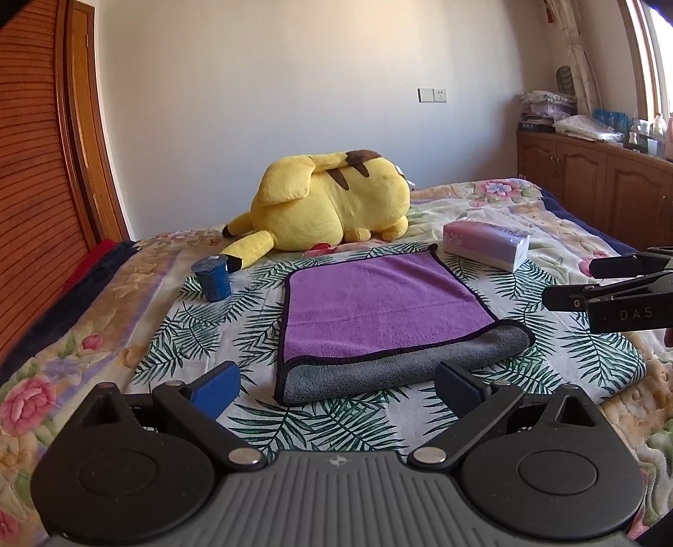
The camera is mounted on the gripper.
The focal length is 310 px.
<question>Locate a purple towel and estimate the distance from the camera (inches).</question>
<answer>(378,303), 17.5 inches</answer>
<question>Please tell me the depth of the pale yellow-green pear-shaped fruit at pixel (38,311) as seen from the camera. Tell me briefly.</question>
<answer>I can't see the pale yellow-green pear-shaped fruit here.</answer>
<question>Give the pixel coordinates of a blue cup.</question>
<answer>(212,279)</answer>
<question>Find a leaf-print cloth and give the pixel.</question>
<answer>(202,332)</answer>
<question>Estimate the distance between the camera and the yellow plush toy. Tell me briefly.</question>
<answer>I'd say 26.9 inches.</answer>
